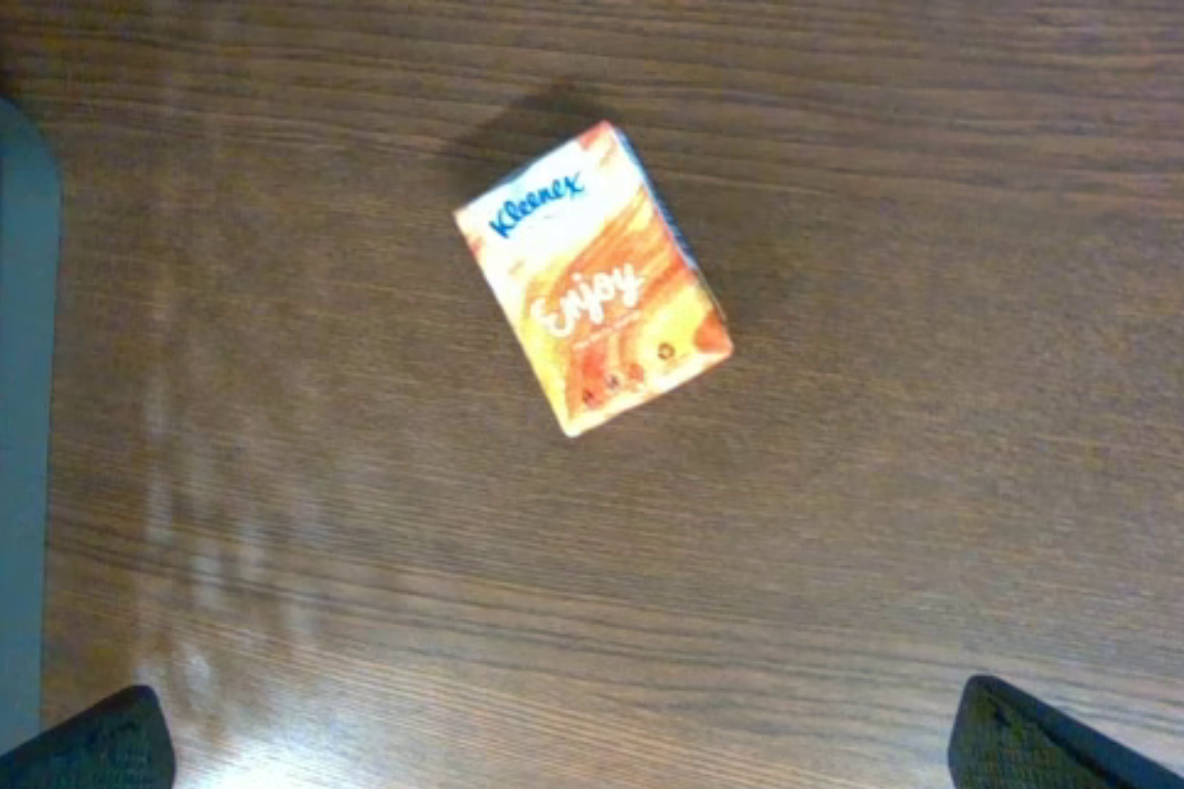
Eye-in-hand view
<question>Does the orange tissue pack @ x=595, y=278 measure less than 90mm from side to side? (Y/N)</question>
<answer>Y</answer>
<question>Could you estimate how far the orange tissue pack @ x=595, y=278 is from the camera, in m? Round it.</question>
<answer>0.22</answer>
